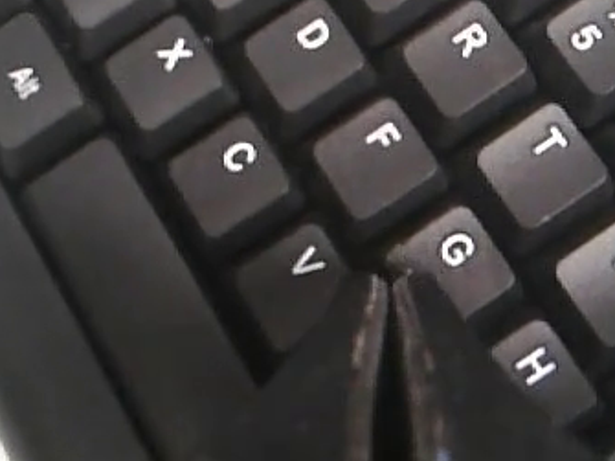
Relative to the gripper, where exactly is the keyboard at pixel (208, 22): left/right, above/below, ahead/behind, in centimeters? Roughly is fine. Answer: 3 centimetres to the left / 4 centimetres up / 4 centimetres forward
